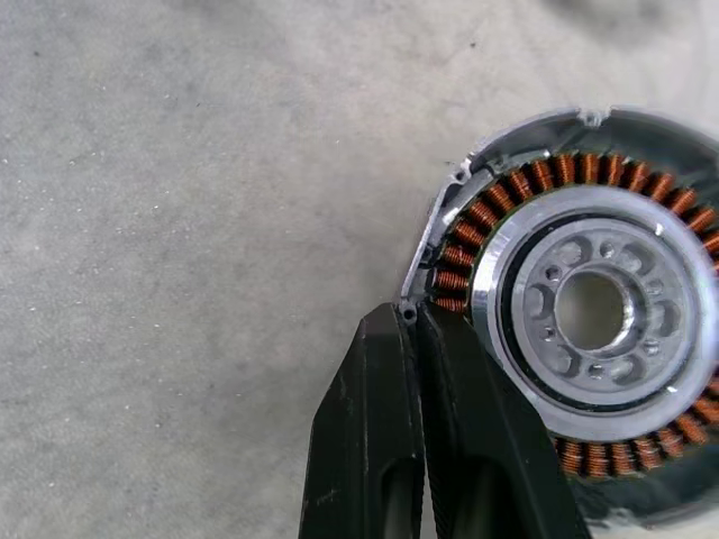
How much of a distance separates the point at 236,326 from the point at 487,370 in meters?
0.059

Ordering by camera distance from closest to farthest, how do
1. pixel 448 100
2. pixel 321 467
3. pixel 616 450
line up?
pixel 321 467 → pixel 616 450 → pixel 448 100

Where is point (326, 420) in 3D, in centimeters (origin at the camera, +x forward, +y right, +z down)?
(6.5, -0.4, 2.2)

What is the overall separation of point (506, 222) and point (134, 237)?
0.083 m

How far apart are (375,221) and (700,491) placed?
0.093 metres

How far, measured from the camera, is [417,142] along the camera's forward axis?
0.409ft

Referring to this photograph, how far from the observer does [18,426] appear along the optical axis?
88 mm

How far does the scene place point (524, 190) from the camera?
0.329 ft

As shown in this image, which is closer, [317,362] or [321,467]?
[321,467]

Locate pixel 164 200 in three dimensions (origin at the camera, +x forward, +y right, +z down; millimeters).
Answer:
(103, -44, -16)

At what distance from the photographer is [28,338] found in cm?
9.2

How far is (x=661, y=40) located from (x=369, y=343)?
16.2cm

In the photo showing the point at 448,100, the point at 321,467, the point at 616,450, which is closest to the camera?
the point at 321,467

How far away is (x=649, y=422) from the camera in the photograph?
9.4cm

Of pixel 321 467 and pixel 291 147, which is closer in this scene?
pixel 321 467

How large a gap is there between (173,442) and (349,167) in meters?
0.078

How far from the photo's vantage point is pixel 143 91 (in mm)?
106

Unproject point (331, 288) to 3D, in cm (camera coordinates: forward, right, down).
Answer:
(11.1, -0.5, 0.4)

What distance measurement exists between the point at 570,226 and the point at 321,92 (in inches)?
2.75

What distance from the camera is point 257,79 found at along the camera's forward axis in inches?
4.40

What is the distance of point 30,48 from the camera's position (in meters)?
0.101

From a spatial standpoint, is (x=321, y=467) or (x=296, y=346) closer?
(x=321, y=467)

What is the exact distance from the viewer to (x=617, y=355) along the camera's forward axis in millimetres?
99
